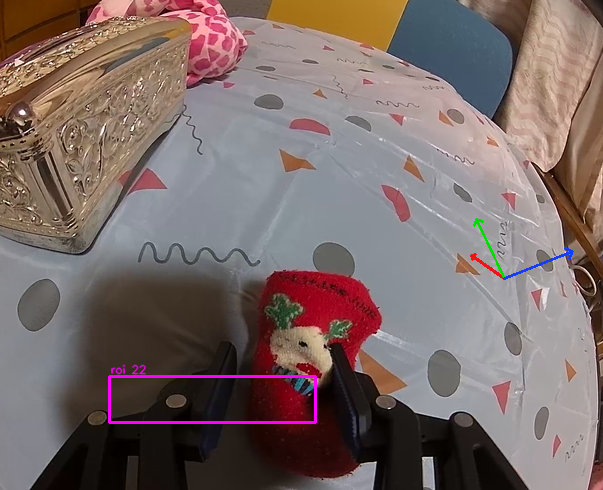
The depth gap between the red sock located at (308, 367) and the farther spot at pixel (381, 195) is 119mm.
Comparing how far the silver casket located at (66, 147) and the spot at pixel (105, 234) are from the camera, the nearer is the silver casket located at (66, 147).
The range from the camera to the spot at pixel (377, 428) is 64mm.
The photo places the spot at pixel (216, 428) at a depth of 66mm.
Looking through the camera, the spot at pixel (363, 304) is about 113mm away.
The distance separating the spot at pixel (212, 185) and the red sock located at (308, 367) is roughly 130mm.
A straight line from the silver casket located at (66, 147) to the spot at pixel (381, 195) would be 211mm long.
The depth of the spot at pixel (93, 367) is 86mm.
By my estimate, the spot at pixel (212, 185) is 170mm from the camera.
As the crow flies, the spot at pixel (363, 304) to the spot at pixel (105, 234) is 145mm.
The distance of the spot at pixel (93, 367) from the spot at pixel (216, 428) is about 72mm.
